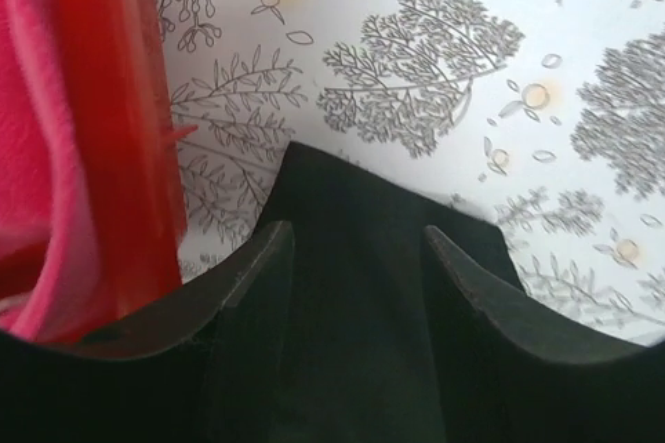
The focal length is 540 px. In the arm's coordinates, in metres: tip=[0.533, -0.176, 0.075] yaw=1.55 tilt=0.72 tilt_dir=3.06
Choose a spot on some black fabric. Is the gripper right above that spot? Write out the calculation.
Black fabric: pixel (358, 428)
Spot straight below the gripper: (346, 197)
Gap right in the picture: about 0.005 m
Gap up in the picture: about -0.095 m
Picture right, in the arm's axes = (cos(yaw), sin(yaw)) = (cos(1.55), sin(1.55)) = (0.021, 1.000)
Picture up, in the arm's axes = (-sin(yaw), cos(yaw)) = (-1.000, 0.021)
Move = gap right * picture right + gap up * picture up = 0.005 * (0.021, 1.000) + (-0.095) * (-1.000, 0.021) = (0.095, 0.003) m
Target = tip + move = (0.533, -0.176) + (0.095, 0.003) = (0.628, -0.173) m
Length of the move = sqrt(0.095^2 + 0.003^2) = 0.095 m
Lined up (within 0.02 m)? 0.095 >= 0.02, so no
